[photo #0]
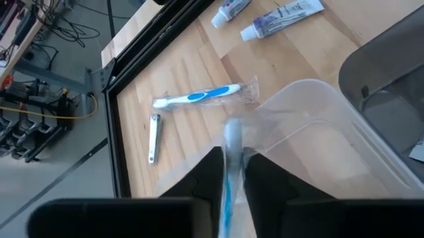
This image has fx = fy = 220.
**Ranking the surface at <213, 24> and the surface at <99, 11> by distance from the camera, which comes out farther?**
surface at <99, 11>

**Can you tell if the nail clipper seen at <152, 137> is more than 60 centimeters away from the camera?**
No

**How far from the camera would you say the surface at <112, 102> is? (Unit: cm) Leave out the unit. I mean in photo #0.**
46.3

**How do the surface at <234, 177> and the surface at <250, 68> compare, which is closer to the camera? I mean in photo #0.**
surface at <234, 177>

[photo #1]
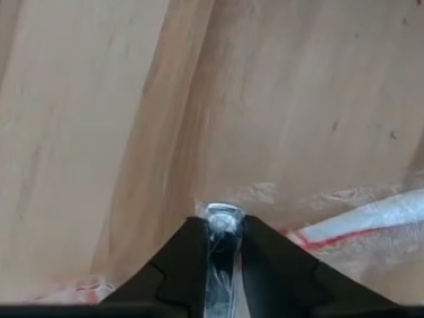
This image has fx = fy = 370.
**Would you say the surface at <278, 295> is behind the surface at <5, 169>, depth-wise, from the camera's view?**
No

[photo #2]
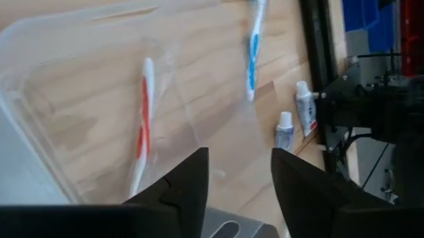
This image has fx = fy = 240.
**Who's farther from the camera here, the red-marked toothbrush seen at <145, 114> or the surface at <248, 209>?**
surface at <248, 209>

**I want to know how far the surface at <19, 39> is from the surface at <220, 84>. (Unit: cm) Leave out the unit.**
18.3

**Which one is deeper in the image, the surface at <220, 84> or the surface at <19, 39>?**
surface at <220, 84>

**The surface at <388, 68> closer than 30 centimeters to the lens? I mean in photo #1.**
Yes

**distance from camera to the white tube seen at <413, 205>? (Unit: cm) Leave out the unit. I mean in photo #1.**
12.8

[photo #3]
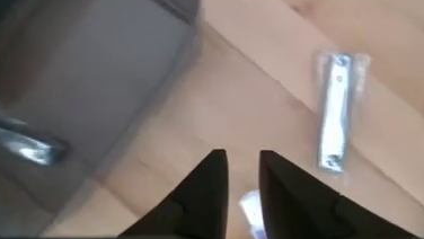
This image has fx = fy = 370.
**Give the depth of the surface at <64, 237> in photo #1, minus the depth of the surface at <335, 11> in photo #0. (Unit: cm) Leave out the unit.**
-12.5

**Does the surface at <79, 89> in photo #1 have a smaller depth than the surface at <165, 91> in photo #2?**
Yes

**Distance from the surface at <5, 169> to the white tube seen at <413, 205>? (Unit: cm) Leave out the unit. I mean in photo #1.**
13.9

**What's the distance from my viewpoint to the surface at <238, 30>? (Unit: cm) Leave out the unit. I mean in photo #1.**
11.6

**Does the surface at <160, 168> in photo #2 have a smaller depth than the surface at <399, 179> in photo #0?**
No

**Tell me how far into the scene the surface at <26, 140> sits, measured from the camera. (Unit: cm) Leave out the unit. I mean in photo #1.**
11.5

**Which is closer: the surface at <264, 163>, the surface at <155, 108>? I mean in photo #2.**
surface at <155, 108>

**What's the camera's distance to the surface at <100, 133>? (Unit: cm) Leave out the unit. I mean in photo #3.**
26.5

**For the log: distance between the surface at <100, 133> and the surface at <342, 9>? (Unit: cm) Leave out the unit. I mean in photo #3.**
19.3

